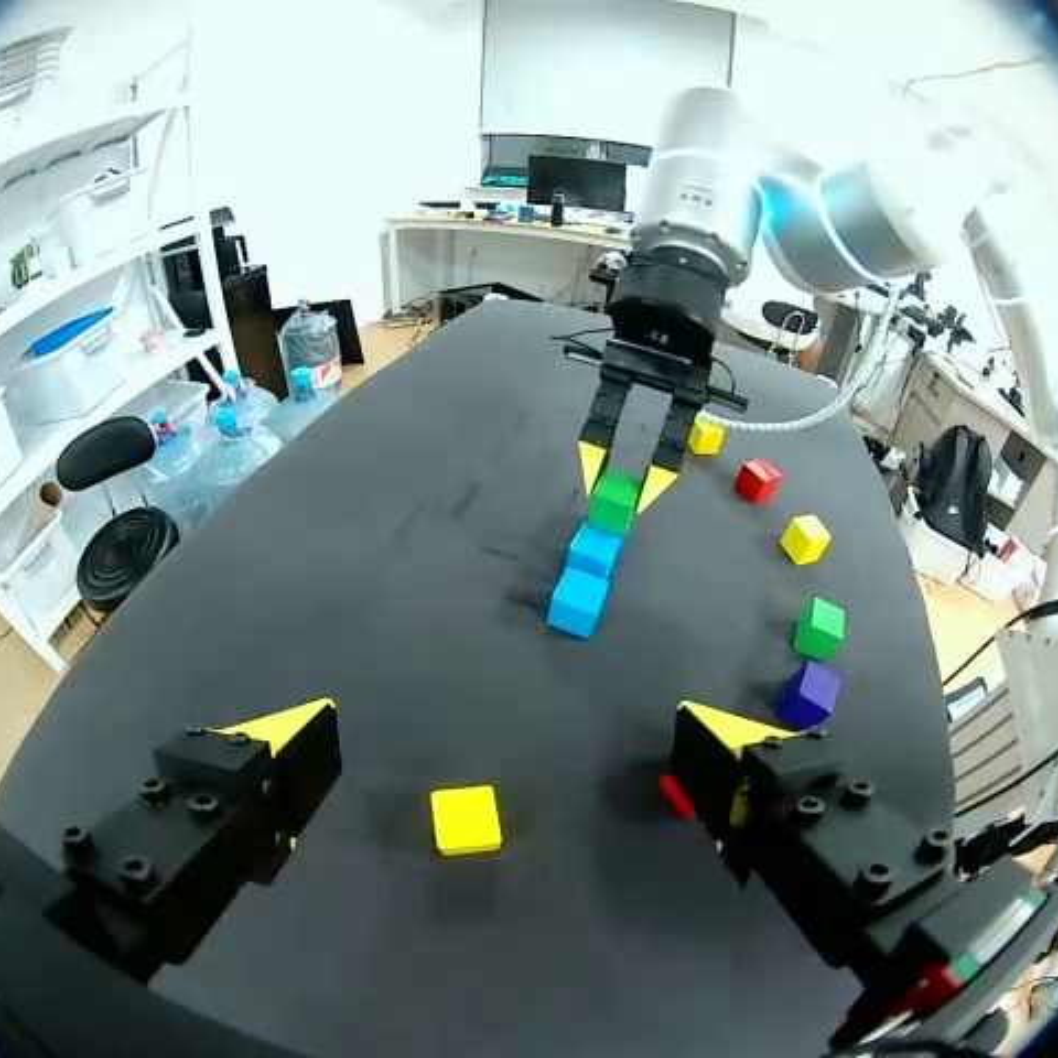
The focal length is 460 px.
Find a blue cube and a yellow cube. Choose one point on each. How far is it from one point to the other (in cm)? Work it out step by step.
Blue cube: pixel (578, 600), depth ≈ 28.4 cm
Yellow cube: pixel (466, 814), depth ≈ 19.0 cm
Gap in the image plane ≈ 11.1 cm
Depth gap = 28.4 - 19.0 = 9.4 cm
Total distance = √(gap in the image plane² + depth gap²) = √(11.1² + 9.4²) = 14.5 cm
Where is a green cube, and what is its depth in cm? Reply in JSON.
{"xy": [618, 490], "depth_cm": 31.3}
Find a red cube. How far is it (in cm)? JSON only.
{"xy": [759, 479], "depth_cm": 39.0}
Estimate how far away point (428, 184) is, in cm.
256.6
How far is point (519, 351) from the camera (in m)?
0.63
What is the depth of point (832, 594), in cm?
32.8
